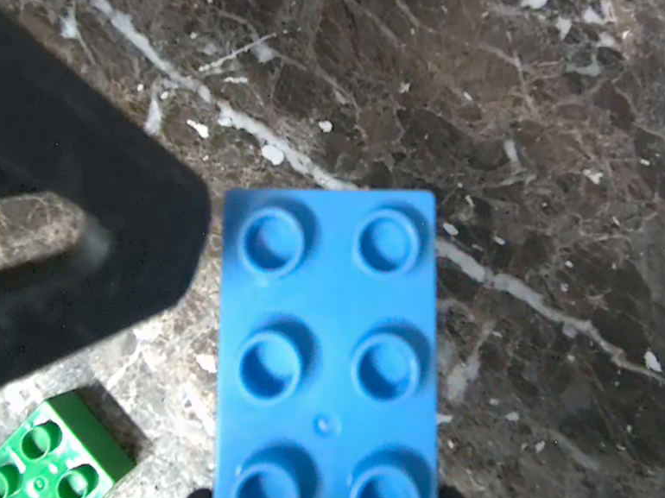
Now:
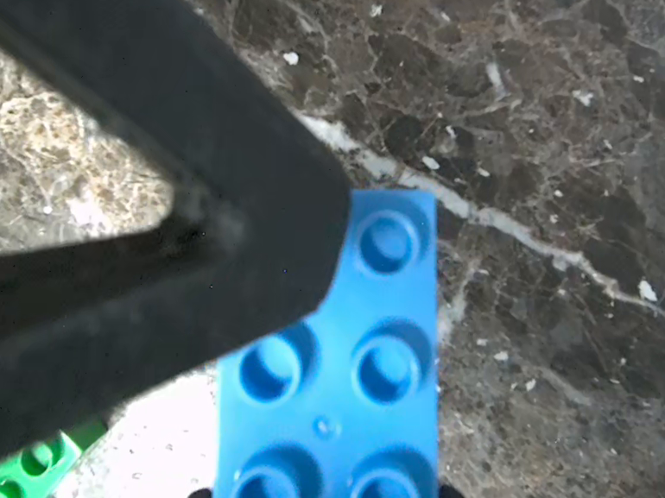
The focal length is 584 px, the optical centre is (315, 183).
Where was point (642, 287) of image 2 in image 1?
[648, 358]
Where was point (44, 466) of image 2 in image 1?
[78, 495]
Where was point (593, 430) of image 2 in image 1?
[600, 494]
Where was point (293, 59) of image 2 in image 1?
[327, 127]
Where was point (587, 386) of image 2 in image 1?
[594, 451]
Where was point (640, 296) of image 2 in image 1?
[645, 366]
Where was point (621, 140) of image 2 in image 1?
[628, 217]
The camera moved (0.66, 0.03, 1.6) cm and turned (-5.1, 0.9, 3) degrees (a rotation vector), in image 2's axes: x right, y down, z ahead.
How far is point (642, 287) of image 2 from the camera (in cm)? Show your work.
Same point in image 1: (648, 358)
Lens distortion: small, but non-square pixels can throw off triangulation
Depth by eye ≈ 18.2 cm
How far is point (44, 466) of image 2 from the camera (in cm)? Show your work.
Same point in image 1: (78, 495)
Lens distortion: small, but non-square pixels can throw off triangulation
Depth by eye ≈ 16.1 cm
